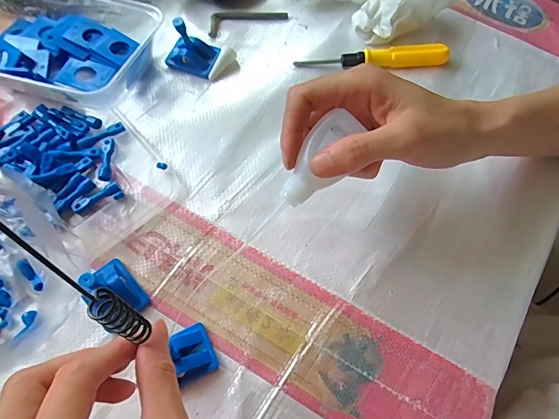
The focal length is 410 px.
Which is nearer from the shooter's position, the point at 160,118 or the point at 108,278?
the point at 108,278

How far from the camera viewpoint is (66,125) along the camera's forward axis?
0.369m

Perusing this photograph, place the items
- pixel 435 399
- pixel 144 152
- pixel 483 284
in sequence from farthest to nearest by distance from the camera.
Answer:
pixel 144 152 > pixel 483 284 > pixel 435 399

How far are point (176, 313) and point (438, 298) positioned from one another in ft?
0.628

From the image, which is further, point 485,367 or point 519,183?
point 519,183

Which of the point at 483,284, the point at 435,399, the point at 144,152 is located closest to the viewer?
the point at 435,399

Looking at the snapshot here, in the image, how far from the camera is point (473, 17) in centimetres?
41.6

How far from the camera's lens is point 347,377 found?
0.901ft

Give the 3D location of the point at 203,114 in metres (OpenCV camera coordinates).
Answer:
(-0.065, -0.084, 0.375)

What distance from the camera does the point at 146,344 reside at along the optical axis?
8.53 inches

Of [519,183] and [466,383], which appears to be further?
[519,183]

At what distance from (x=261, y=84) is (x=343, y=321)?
0.225m

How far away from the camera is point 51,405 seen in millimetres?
178

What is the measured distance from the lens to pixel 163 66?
0.408 m

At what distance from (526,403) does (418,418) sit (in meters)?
0.153

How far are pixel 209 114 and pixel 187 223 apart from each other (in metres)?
0.103

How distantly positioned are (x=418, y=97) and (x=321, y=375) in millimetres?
192

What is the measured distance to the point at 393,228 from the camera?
319 mm

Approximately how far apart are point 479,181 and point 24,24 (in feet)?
1.456

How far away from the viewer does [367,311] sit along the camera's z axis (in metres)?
0.291

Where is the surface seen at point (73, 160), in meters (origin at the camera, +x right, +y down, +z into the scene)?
(-0.163, -0.039, 0.356)

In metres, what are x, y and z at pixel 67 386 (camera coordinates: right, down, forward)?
(-0.087, 0.074, 0.184)

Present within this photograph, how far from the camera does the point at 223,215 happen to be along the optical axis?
0.335m
